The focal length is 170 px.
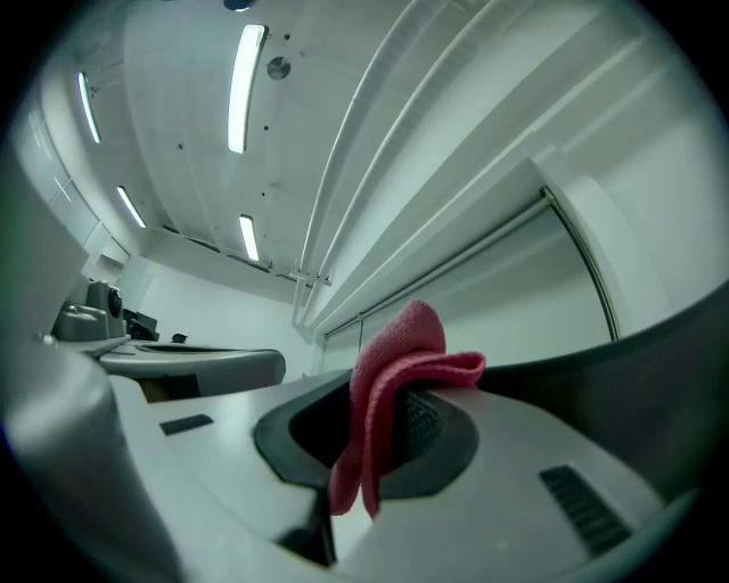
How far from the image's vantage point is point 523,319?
481 millimetres

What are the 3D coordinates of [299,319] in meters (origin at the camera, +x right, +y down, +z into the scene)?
(-1.544, 0.703, 3.563)

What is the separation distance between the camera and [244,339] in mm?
3066

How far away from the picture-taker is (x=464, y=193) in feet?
2.04

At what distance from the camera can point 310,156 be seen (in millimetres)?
1650

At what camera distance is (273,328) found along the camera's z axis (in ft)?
11.60

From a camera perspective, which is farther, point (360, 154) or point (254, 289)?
point (254, 289)

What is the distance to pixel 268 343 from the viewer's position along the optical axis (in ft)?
10.84

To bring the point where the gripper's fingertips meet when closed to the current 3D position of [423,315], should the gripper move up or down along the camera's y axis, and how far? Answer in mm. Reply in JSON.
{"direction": "up", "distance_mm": 38}

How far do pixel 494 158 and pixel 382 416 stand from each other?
87.8cm

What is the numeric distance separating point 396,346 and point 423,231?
0.87m

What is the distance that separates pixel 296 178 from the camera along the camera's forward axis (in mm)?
1906

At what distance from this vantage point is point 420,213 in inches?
34.51

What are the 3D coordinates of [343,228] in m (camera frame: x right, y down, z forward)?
(-0.169, -0.379, 1.063)

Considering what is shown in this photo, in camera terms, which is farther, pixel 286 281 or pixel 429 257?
pixel 286 281

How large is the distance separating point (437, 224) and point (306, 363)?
12.516 ft

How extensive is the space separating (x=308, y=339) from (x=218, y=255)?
3199mm

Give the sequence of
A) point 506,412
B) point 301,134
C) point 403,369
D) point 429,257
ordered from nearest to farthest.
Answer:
1. point 506,412
2. point 403,369
3. point 429,257
4. point 301,134

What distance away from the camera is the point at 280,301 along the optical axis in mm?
3945

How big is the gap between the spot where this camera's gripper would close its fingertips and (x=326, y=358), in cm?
314.0

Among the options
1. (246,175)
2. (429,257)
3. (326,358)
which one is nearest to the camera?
(429,257)

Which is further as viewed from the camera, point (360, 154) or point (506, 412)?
point (360, 154)

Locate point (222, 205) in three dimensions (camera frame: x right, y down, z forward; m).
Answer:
(-2.646, -1.474, 2.363)

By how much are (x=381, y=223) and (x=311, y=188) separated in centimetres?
150.2

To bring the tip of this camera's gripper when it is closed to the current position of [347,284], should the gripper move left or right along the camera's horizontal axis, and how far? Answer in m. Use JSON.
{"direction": "left", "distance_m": 0.212}

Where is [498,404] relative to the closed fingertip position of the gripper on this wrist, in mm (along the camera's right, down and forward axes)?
(58, -7, -56)

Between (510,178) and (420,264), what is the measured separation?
0.62m
